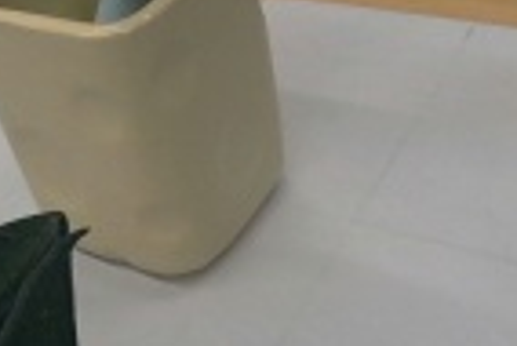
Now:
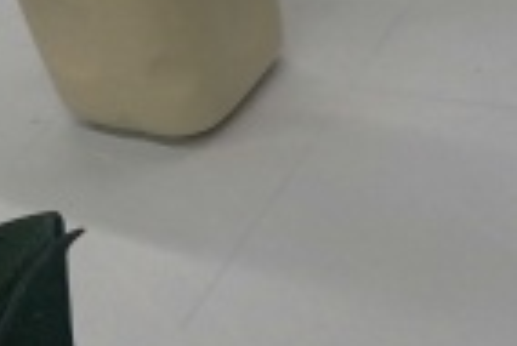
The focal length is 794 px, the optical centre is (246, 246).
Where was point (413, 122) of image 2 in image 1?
[420, 272]
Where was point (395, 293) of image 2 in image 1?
out of view
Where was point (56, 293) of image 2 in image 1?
on the gripper
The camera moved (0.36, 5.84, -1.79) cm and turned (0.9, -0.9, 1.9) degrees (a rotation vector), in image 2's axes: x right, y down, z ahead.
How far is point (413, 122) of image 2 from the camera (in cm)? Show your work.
Same point in image 1: (420, 272)
Lens distortion: small
Without the rotation = (420, 272) rotated by (-0.9, 0.9, -1.9) degrees = (434, 279)
Parallax in y = 279 - 122 = 157 px
Pixels from centre = 279 - 246 = 33 px
Depth = (focal length * move down - pixels from centre * move ahead) / parallax = (794 * 5.84 - 33 * (-1.79)) / 157 = (4636.96 - (-59.07)) / 157 = 4696.03 / 157 = 29.9 cm
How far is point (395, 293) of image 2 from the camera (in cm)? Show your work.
Same point in image 1: out of view, so can't triangulate
Estimated depth ≈ 24.0 cm
